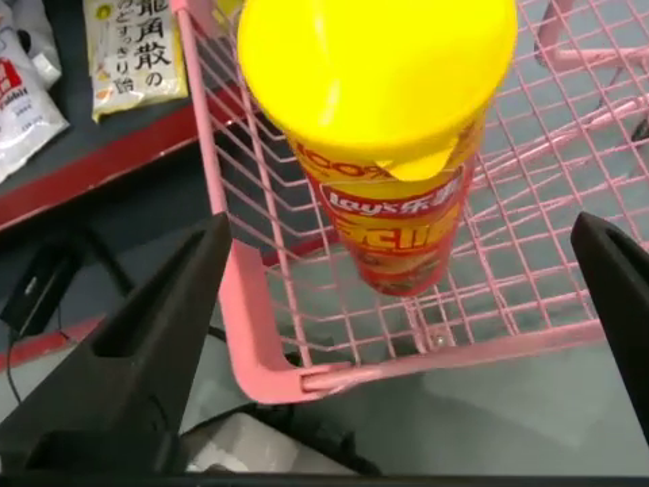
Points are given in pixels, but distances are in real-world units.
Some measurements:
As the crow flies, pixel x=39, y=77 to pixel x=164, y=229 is 44.8 cm.
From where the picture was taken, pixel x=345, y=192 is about 12.7 cm away.
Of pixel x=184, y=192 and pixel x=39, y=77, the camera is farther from pixel x=184, y=192.
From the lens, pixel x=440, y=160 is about 10.2 cm away.
